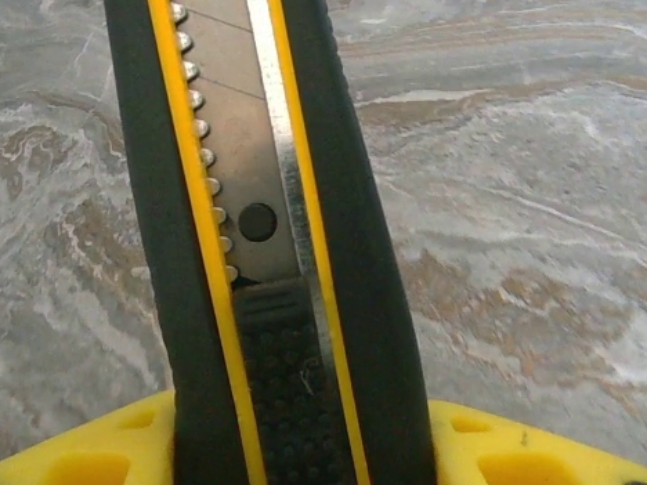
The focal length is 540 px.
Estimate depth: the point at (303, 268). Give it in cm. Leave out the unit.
7.4
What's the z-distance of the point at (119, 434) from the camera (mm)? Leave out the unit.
74
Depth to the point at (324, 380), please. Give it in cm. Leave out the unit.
7.4
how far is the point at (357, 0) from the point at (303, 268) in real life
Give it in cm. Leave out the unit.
27.3
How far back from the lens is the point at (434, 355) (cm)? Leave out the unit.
23.2
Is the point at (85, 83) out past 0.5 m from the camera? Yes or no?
No.
